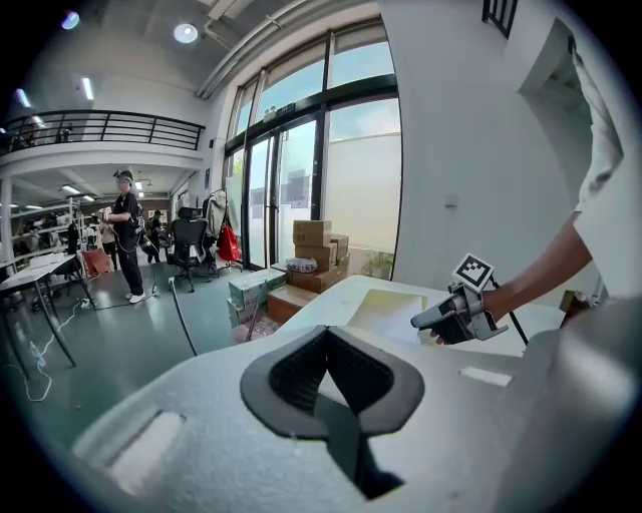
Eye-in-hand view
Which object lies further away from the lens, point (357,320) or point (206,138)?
point (206,138)
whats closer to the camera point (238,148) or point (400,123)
point (400,123)
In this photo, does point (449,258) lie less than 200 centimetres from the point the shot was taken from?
yes
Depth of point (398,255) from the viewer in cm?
roughly 112.2 centimetres
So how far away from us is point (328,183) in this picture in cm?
roughly 167.8 centimetres
